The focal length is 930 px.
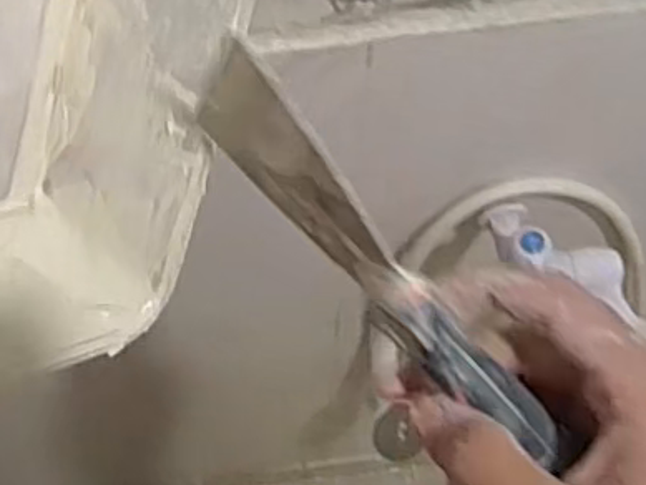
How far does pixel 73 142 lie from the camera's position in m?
0.37

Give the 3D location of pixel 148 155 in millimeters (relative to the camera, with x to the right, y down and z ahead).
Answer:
(-68, -34, 359)

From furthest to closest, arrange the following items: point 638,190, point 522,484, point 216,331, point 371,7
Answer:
point 638,190 → point 216,331 → point 371,7 → point 522,484

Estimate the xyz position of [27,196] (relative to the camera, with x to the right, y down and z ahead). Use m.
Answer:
(-0.125, -0.019, 0.383)

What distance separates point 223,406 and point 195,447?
91 millimetres

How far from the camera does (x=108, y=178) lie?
37.0 cm

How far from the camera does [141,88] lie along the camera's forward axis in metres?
0.35

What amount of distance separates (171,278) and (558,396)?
155 millimetres

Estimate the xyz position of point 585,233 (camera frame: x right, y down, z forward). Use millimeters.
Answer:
(254, -9, 916)

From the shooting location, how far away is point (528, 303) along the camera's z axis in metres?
0.30

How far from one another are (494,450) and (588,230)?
2.206 ft

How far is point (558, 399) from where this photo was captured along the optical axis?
31.5cm

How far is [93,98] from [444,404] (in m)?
0.18

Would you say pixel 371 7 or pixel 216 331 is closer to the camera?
pixel 371 7

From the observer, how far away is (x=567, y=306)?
290mm

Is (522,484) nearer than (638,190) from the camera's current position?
Yes

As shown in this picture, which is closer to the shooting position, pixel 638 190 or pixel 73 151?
pixel 73 151

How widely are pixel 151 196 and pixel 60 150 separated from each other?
0.155 feet

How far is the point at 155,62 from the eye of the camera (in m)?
0.35

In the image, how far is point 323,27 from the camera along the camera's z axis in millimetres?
561

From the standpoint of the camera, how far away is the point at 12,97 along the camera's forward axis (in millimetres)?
352

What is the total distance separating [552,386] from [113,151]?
0.615 ft

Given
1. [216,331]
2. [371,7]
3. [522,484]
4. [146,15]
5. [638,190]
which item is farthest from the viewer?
[638,190]
